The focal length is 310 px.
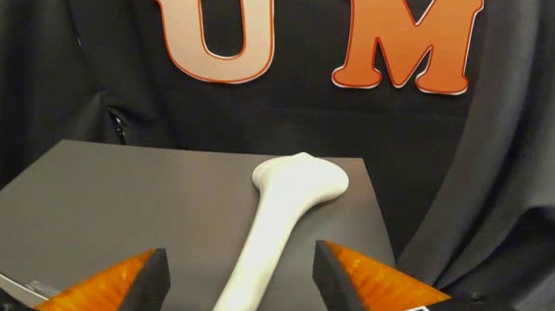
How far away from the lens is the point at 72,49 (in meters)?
0.748

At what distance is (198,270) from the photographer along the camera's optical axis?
0.862 feet

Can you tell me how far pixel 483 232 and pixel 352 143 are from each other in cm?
63.6

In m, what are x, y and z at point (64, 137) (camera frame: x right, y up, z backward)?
(-0.635, 0.049, -0.758)

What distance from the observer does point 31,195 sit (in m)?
0.300

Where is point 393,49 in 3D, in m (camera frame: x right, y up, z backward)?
(0.286, 0.281, -0.659)

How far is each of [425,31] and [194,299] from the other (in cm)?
74.9

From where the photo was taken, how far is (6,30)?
0.481 meters

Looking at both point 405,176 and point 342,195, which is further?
point 405,176

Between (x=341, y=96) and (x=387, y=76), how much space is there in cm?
13.2

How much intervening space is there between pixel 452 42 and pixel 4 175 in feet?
3.849

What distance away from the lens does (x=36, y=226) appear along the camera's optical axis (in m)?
0.264

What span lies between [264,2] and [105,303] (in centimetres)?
75.4

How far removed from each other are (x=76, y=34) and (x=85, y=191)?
2.484 ft

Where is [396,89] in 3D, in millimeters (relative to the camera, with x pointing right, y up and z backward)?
(300, 181, -708)

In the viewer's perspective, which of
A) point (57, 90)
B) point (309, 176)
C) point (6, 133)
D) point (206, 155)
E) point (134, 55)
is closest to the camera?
point (309, 176)

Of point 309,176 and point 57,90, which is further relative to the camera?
point 57,90

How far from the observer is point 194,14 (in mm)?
713

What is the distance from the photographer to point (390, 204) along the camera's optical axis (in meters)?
0.887

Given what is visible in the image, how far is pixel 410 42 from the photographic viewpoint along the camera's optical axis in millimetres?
641

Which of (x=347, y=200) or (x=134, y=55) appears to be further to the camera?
(x=134, y=55)

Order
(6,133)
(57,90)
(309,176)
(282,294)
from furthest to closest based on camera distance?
(57,90) > (6,133) > (309,176) > (282,294)

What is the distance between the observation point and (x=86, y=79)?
0.835m
